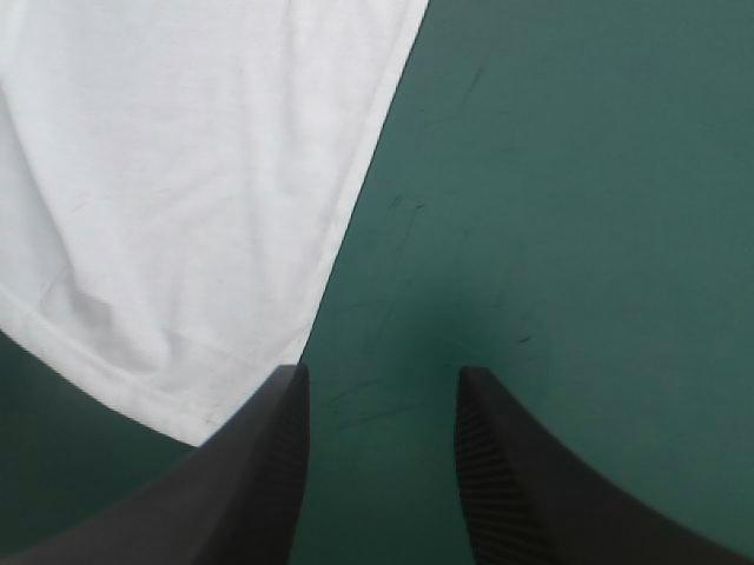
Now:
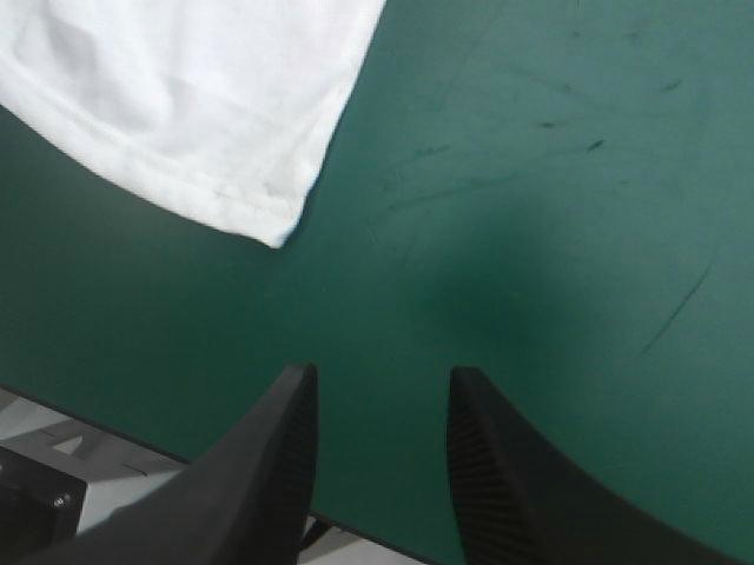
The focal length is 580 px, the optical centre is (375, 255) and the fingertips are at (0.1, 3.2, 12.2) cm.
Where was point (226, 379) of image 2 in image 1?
out of view
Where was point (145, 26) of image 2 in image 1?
[150, 294]
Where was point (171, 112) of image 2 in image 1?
[170, 357]
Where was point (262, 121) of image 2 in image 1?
[241, 363]
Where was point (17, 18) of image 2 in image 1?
[43, 283]
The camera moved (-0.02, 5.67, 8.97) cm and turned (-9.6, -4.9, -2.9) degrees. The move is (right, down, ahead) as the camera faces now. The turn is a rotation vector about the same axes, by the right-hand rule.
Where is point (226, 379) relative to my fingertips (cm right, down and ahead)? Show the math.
Same point in image 1: out of view, so can't triangulate
Depth: about 25.3 cm
Right of the camera = (x - centre x) * depth / focal length = (226 - 375) * 25.3 / 580 = -6.5 cm
Down from the camera = (y - centre y) * depth / focal length = (379 - 255) * 25.3 / 580 = 5.4 cm
From the fingertips = (right, down, depth) - fingertips = (-6.5, 5.4, 25.3) - (0.1, 3.2, 12.2) = (-6.6, 2.2, 13.1) cm
Between the fingers? no
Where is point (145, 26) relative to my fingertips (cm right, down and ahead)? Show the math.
Same point in image 1: (150, 294)
Lens distortion: small
Without the rotation = (150, 294) rotated by (9.6, 4.9, 2.9) degrees = (205, 187)
Disparity in y = 187 - 26 = 161 px
Pixels from centre = 187 - 255 = -68 px
Depth = (focal length * move down - pixels from centre * move ahead) / disparity = (580 * 5.67 - (-68) * 8.97) / 161 = (3288.6 - (-609.96)) / 161 = 3898.56 / 161 = 24.2 cm
Right of the camera: about -9.5 cm
Down from the camera: about -9.4 cm
From the fingertips = (right, down, depth) - fingertips = (-9.5, -9.4, 24.2) - (0.1, 3.2, 12.2) = (-9.6, -12.6, 12.0) cm
Between the fingers? no
